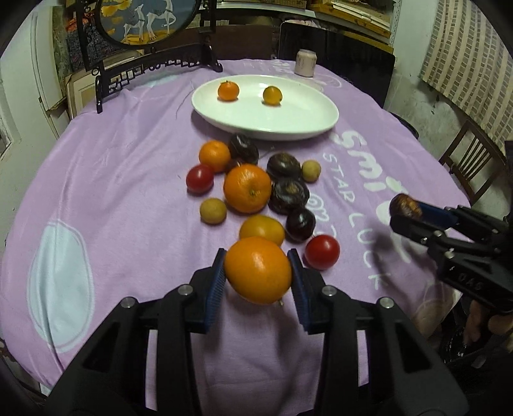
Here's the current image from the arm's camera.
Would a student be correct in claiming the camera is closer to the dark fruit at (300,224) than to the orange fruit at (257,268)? no
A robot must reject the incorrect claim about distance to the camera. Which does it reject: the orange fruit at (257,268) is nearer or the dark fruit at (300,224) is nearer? the dark fruit is nearer
